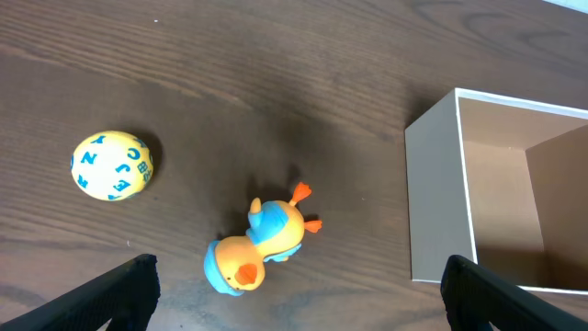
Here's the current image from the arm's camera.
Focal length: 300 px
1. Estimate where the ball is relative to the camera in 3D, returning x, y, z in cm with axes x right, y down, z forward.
-15.9, 0.1, 25.3
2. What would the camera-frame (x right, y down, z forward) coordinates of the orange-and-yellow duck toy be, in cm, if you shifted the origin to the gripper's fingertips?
-5.1, 4.3, 16.5
